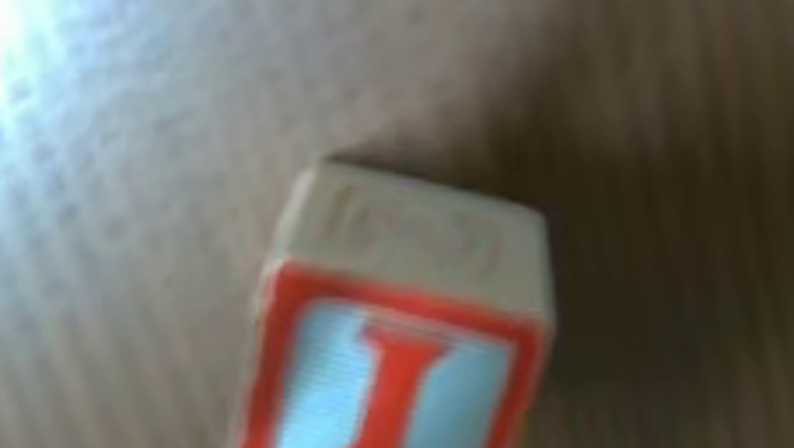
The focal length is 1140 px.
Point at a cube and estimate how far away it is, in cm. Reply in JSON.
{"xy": [403, 327], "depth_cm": 11.8}
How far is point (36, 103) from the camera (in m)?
0.145
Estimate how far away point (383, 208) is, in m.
0.133
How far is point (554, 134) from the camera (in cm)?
13.7
